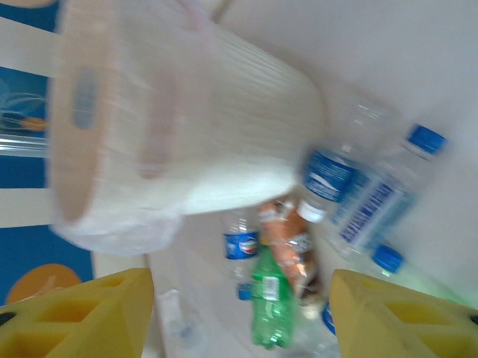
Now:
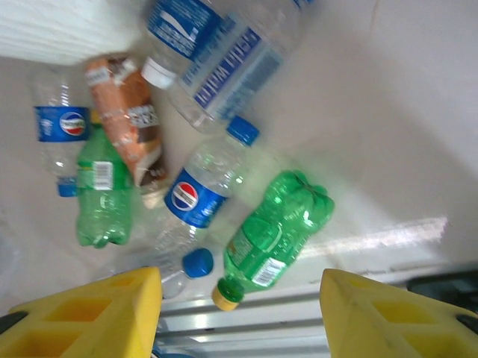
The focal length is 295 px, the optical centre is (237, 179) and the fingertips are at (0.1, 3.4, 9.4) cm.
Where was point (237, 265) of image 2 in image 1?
out of view
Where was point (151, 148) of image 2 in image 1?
[308, 268]
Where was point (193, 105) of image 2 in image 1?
[340, 239]
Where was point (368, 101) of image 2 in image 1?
out of view
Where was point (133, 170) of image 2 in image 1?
[294, 285]
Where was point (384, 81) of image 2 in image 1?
out of view
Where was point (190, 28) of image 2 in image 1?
[333, 182]
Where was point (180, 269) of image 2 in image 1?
out of view
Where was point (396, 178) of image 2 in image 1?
out of view
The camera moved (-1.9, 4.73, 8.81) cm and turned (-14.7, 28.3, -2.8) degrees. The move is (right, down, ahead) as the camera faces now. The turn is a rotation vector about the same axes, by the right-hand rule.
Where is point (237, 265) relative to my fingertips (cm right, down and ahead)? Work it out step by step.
Match in image 1: out of view, so can't triangulate
Depth ≈ 26.7 cm
Right of the camera = (x - centre x) * depth / focal length = (237 - 237) * 26.7 / 295 = 0.0 cm
Down from the camera = (y - centre y) * depth / focal length = (265 - 179) * 26.7 / 295 = 7.8 cm
Offset = (right, down, depth) - fingertips = (0.0, 7.8, 26.7) - (0.1, 3.4, 9.4) = (-0.1, 4.4, 17.3) cm
Between the fingers? no
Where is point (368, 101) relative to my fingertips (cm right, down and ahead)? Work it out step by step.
Match in image 1: out of view, so can't triangulate
Depth ≈ 26.3 cm
Right of the camera = (x - centre x) * depth / focal length = (368 - 237) * 26.3 / 295 = 11.7 cm
Down from the camera = (y - centre y) * depth / focal length = (101 - 179) * 26.3 / 295 = -7.0 cm
Offset = (right, down, depth) - fingertips = (11.7, -7.0, 26.3) - (0.1, 3.4, 9.4) = (11.6, -10.4, 16.9) cm
Between the fingers? no
